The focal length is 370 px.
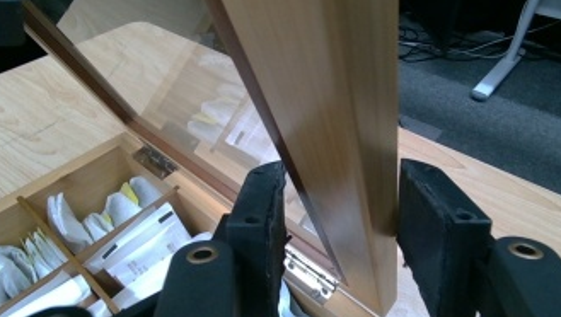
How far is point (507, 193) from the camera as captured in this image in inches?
12.50

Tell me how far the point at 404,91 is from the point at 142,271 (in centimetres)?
152.5

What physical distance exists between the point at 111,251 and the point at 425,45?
6.330 ft

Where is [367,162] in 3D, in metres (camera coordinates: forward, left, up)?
(0.072, -0.017, -0.001)

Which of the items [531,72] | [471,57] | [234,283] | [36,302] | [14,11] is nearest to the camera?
[234,283]

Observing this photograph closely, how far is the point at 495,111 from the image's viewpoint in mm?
1437

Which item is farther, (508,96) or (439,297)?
(508,96)

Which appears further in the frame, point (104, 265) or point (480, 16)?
point (480, 16)

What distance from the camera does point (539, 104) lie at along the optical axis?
1449 mm

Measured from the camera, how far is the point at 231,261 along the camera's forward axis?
6.7cm

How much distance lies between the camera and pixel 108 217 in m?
0.275

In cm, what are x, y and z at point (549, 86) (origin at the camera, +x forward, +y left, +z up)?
(153.5, -118.8, 32.1)

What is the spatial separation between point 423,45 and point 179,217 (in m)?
1.880

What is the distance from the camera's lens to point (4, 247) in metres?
0.244

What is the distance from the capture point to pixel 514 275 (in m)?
0.057

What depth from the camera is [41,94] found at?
18.58 inches

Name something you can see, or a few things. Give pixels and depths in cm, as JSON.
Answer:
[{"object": "brass hinges", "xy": [309, 268], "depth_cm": 19.8}]

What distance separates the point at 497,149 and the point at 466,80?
17.64 inches
